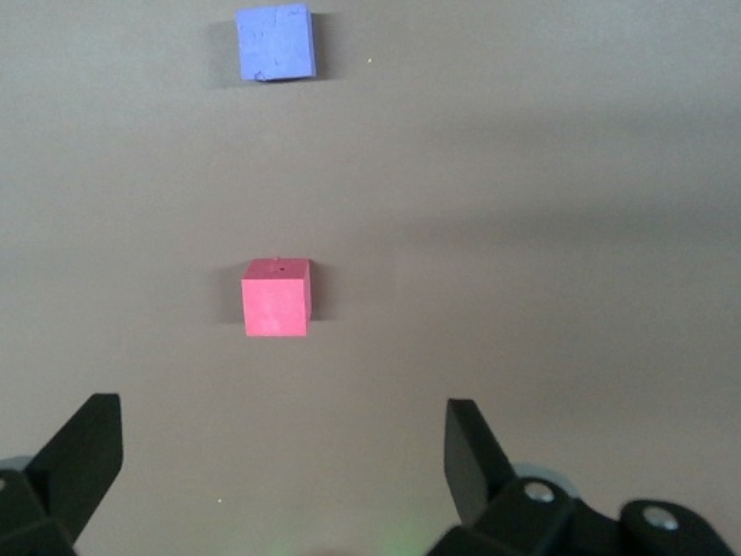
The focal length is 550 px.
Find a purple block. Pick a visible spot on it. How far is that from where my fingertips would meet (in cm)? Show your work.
Where the fingertips would meet: pixel (284, 429), depth ≈ 16.4 cm
Purple block: pixel (275, 31), depth ≈ 46.4 cm
Forward = object depth - fingertip depth = 46.4 - 16.4 = 30.0 cm
Right of the fingertips ≈ -2.6 cm
Down from the fingertips ≈ -22.3 cm
Total distance = sqrt(forward^2 + right^2 + down^2) = sqrt(30.0^2 + (-2.6)^2 + (-22.3)^2) = 37.5 cm
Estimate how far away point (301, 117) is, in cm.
53.6
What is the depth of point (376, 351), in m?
0.593
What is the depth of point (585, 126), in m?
0.522
